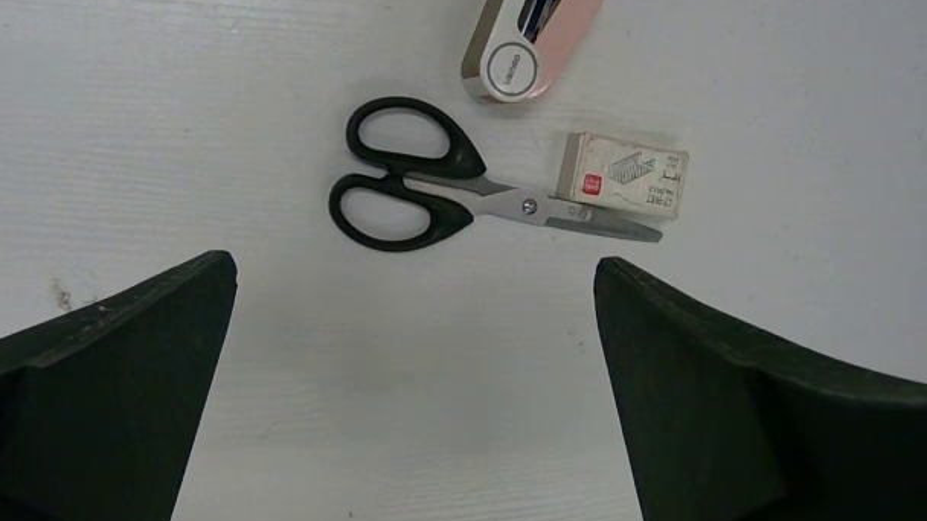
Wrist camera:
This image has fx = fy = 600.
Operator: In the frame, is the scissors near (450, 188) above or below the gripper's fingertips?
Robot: In the frame, the scissors near (450, 188) is above the gripper's fingertips.
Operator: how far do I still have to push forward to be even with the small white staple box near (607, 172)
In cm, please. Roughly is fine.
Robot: 9cm from the fingertips.
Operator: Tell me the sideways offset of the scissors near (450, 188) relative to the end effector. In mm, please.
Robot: Approximately 12mm right.
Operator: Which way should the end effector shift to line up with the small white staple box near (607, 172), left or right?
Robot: Going by the photo, right.
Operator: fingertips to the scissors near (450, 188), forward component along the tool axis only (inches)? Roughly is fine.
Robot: Roughly 3in.
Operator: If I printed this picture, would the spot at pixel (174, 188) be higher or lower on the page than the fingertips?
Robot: In the picture, the spot at pixel (174, 188) appears higher than the fingertips.
